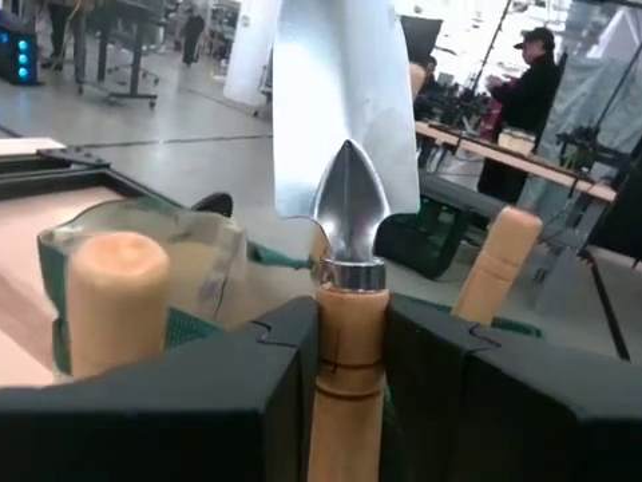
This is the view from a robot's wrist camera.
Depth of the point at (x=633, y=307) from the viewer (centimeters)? Close to 326.9 cm.
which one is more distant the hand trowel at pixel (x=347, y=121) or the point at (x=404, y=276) The point at (x=404, y=276) is more distant.
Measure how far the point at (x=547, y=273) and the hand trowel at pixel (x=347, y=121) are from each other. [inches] ~123.9 in
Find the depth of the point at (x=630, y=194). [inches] Its depth is about 161.8 in.
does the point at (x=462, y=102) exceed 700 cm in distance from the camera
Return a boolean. false
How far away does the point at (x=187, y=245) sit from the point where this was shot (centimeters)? That's 17.1 cm.
